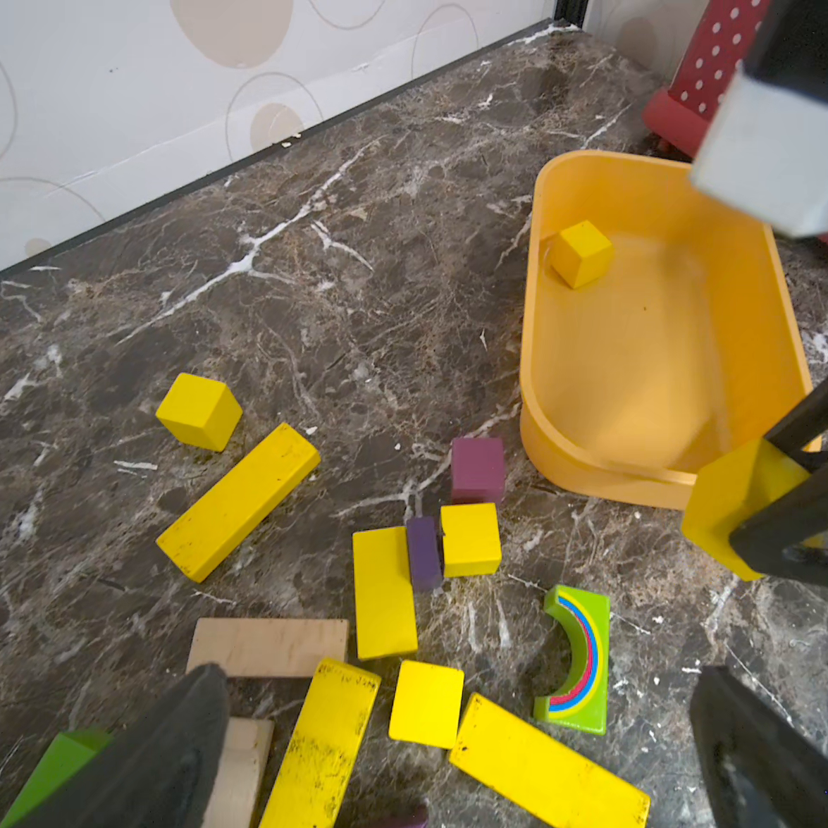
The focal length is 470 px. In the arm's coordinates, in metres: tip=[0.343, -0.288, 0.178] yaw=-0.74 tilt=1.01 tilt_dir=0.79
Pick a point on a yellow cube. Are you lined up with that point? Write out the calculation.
Yellow cube: pixel (199, 412)
Going straight down, the gripper lands at: (441, 709)
Error right in the image ≈ -0.142 m
Error up in the image ≈ 0.139 m
Image right, in the arm's axes = (cos(yaw), sin(yaw)) = (cos(-0.74), sin(-0.74)) = (0.738, -0.674)
Image up, in the arm's axes = (-sin(yaw), cos(yaw)) = (0.674, 0.738)
Move = error right · image right + error up · image up = -0.142 · (0.738, -0.674) + 0.139 · (0.674, 0.738) = (-0.011, 0.198) m
New position = tip + move = (0.343, -0.288) + (-0.011, 0.198) = (0.332, -0.090) m
Length of the move = √((-0.011)² + 0.198²) = 0.198 m
Lined up (within 0.02 m)? 0.198 ≥ 0.02, so no
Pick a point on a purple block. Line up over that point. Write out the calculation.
Purple block: pixel (476, 453)
Going straight down, the gripper lands at: (441, 709)
Error right in the image ≈ 0.017 m
Error up in the image ≈ 0.120 m
Image right, in the arm's axes = (cos(yaw), sin(yaw)) = (cos(-0.74), sin(-0.74)) = (0.738, -0.674)
Image up, in the arm's axes = (-sin(yaw), cos(yaw)) = (0.674, 0.738)
Move = error right · image right + error up · image up = 0.017 · (0.738, -0.674) + 0.120 · (0.674, 0.738) = (0.093, 0.077) m
New position = tip + move = (0.343, -0.288) + (0.093, 0.077) = (0.436, -0.211) m
Length of the move = √(0.093² + 0.077²) = 0.121 m
Lined up to begin with (within 0.02 m)? 0.121 ≥ 0.02, so no
